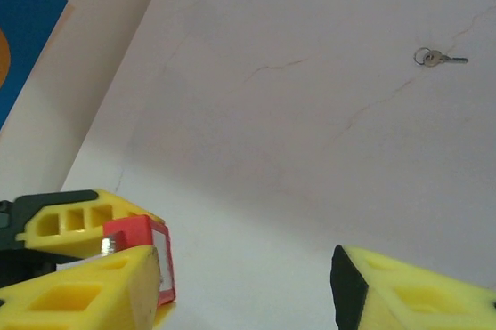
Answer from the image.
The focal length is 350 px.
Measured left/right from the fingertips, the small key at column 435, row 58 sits 6.5 inches right.
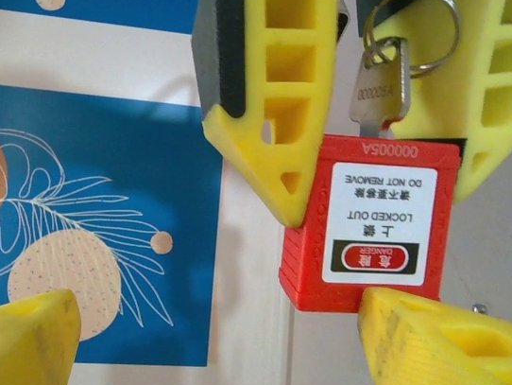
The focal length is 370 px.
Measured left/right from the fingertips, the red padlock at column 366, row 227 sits 1.5 inches right.
